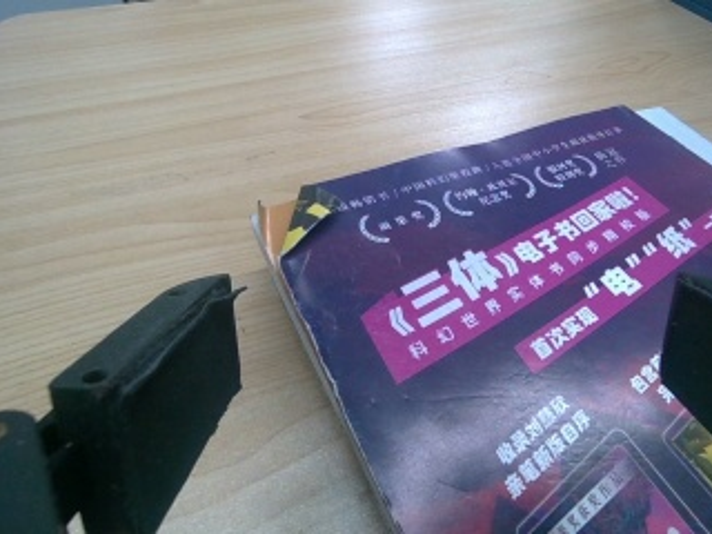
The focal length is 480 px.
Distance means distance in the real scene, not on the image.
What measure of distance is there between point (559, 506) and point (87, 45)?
35.8 cm

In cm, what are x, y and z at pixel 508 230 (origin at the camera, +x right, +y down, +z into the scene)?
(5.4, -1.3, 16.8)

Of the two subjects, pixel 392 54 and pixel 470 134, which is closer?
pixel 470 134

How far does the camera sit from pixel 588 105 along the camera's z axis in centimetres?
26.7

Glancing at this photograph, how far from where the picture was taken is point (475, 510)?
110mm

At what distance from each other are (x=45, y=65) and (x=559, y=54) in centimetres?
31.9

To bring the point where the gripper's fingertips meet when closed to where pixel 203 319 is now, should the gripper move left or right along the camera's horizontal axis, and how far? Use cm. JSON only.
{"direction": "left", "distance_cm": 4.4}

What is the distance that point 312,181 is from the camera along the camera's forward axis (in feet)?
0.746

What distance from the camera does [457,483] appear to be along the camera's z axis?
0.372ft

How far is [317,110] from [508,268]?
0.513 feet

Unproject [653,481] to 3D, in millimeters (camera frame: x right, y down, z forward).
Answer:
(73, 53, 113)

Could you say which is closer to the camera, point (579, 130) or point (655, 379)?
point (655, 379)

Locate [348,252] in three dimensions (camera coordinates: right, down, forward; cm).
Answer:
(-0.2, -0.5, 15.9)

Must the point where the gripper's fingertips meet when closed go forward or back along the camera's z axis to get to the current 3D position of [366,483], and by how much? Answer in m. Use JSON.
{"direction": "forward", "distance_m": 0.028}

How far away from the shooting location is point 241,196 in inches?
8.72

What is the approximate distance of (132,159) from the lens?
0.241m

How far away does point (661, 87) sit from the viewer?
0.280 metres

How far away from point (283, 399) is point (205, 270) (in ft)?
0.215

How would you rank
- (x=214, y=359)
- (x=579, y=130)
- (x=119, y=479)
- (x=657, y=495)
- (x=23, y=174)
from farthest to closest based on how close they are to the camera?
(x=23, y=174) → (x=579, y=130) → (x=657, y=495) → (x=214, y=359) → (x=119, y=479)

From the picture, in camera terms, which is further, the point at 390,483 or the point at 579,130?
the point at 579,130

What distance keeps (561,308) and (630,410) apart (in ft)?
0.117

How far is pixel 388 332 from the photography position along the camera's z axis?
14.0 cm

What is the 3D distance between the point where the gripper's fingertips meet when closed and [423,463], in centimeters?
4.1

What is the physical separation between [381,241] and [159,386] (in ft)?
0.340

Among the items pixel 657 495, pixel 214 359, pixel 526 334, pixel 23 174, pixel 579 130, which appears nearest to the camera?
pixel 214 359

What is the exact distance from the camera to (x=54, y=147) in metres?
0.248

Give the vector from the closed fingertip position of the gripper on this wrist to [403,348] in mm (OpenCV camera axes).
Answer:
(-5, 16, 25)
